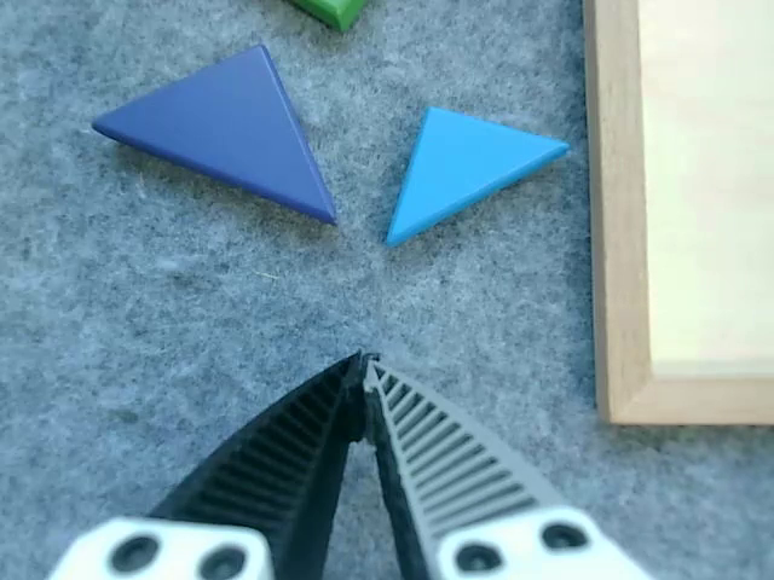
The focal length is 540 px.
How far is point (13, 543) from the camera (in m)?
0.135
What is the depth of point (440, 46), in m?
0.137
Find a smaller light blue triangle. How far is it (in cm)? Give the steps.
Pixel: (466, 157)
Opposite edges: (431, 107), (479, 199)
Apparent size = √((479 − 431)² + (199 − 107)²) = 104 px
True size ≈ 2.4 cm
Distance = focal length × true size / apparent size = 540 × 2.4 / 104 = 12.5 cm
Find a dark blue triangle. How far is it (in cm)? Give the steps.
Pixel: (224, 121)
Opposite edges: (213, 175), (263, 47)
Apparent size = √((263 − 213)² + (175 − 47)²) = 137 px
True size ≈ 3.3 cm
Distance = focal length × true size / apparent size = 540 × 3.3 / 137 = 13.0 cm
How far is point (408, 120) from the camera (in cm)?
13.7
